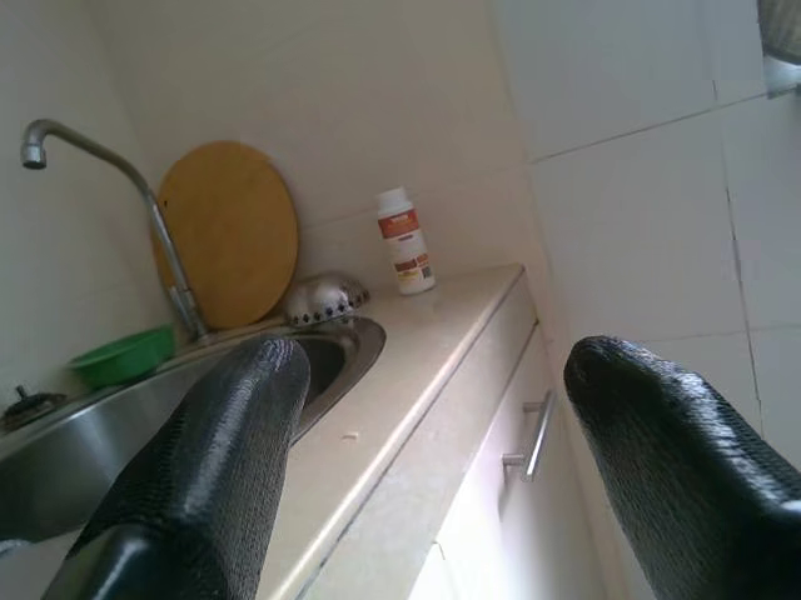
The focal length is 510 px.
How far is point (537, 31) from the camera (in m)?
0.550
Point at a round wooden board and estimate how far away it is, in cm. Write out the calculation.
Position in the image: (227, 206)
Edges: (203, 146), (268, 312)
Size in the image = √((268 - 203)² + (312 - 146)²) = 178 px
Actual size ≈ 28.0 cm
Distance from the camera = focal length · actual size / size in the image = 510 · 28.0 / 178 = 80.2 cm
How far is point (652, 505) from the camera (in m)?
0.071
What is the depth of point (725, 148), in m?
0.510
